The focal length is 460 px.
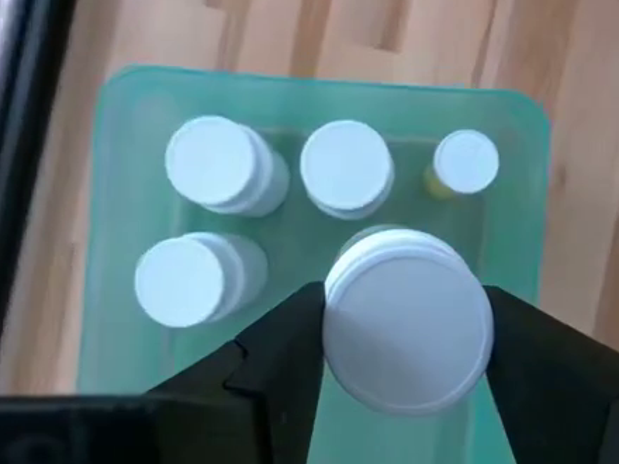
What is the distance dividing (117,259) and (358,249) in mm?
203

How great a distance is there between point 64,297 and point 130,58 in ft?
0.461

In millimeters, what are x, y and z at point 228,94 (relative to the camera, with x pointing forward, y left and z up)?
(200, 34, 59)

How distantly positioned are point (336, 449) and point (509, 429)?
0.617ft

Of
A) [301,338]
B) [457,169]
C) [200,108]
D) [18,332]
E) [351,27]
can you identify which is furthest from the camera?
[18,332]

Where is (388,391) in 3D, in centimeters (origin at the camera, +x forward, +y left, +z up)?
(9.4, -1.7, -3.3)

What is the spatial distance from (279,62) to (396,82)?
6.7 cm

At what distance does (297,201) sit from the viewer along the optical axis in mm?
256

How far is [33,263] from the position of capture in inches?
10.89

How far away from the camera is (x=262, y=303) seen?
25.8cm

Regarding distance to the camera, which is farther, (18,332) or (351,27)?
(18,332)

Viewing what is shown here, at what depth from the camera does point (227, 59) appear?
0.264 meters

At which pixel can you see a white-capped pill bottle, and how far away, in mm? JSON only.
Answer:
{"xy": [407, 318], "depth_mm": 92}

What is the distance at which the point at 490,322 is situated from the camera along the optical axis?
90mm

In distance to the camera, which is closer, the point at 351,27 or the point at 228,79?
the point at 228,79

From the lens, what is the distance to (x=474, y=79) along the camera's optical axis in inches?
9.63

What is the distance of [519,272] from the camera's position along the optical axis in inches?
9.40

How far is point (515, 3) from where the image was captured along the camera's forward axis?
24.2 centimetres
